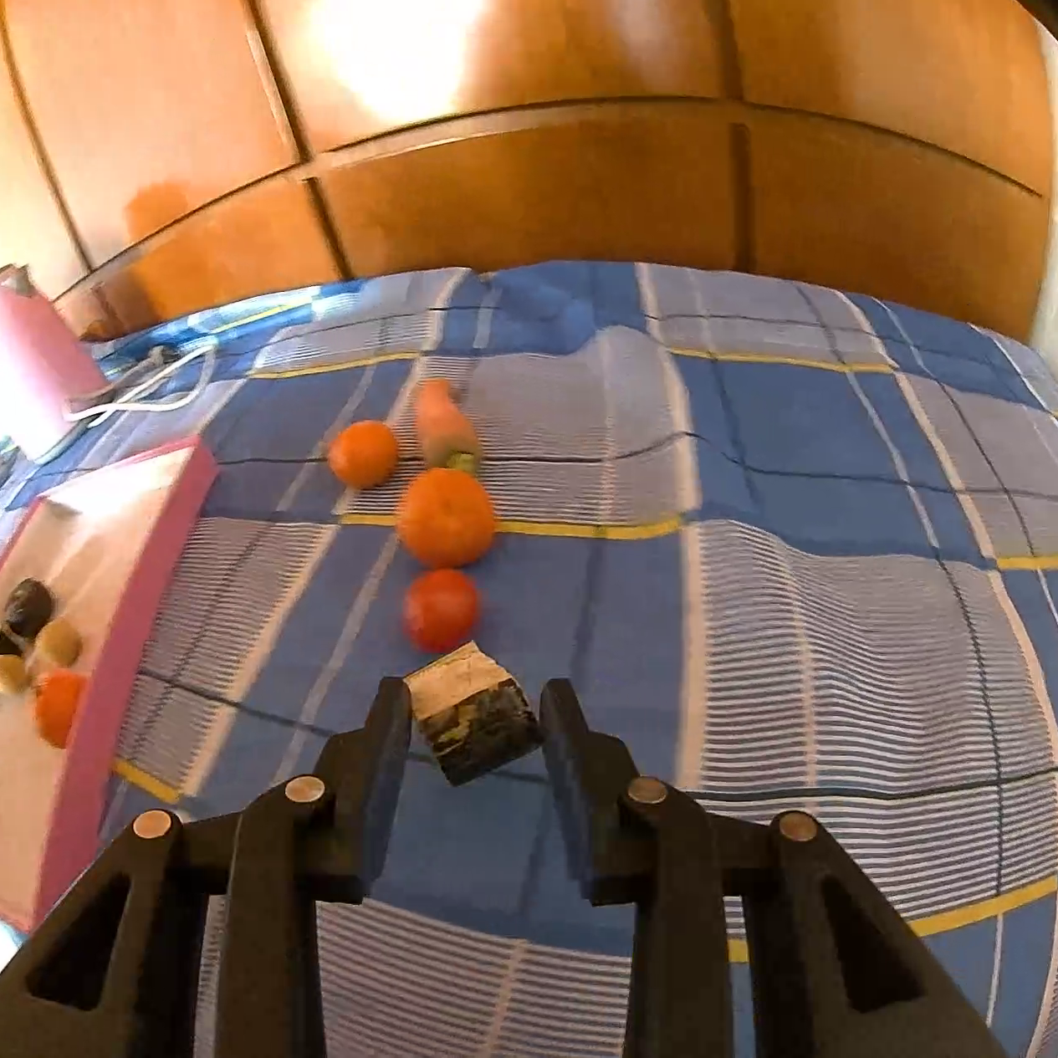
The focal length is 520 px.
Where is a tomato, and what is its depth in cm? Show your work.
Position in the image: (440, 609)
Edges: (401, 611), (481, 611)
Size in the image = 481 - 401 = 80 px
Actual size: about 2.8 cm
Distance from the camera = focal length * actual size / size in the image = 520 * 2.8 / 80 = 18.2 cm
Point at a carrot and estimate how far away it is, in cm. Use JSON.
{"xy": [446, 423], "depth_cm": 24.6}
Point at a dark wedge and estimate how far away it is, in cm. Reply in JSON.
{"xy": [477, 728], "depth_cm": 10.9}
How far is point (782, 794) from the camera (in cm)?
11.8
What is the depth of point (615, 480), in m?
0.230
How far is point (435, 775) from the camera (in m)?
0.155
